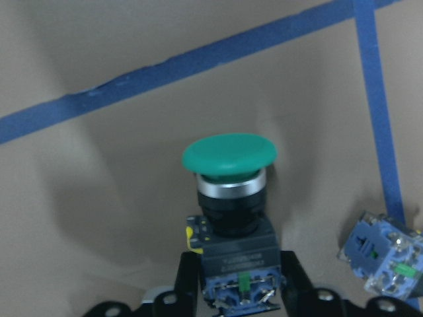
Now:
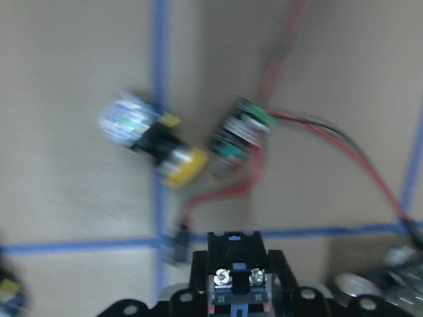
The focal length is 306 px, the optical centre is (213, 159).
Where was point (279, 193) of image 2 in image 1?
out of view
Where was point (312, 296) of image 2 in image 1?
on the gripper
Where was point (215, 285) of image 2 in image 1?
moved
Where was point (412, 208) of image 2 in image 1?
out of view
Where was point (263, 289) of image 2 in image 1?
moved
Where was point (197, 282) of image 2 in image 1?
on the gripper
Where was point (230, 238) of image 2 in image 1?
moved
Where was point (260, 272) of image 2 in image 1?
moved
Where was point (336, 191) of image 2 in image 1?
out of view
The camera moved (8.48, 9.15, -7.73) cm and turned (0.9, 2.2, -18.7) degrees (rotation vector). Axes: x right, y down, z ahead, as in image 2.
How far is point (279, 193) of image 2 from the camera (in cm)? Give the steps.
Same point in image 1: out of view, so can't triangulate
Estimated depth: about 28.2 cm
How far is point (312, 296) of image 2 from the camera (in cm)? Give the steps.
Same point in image 1: it moves with the camera, so can't triangulate
Estimated depth: about 11.1 cm
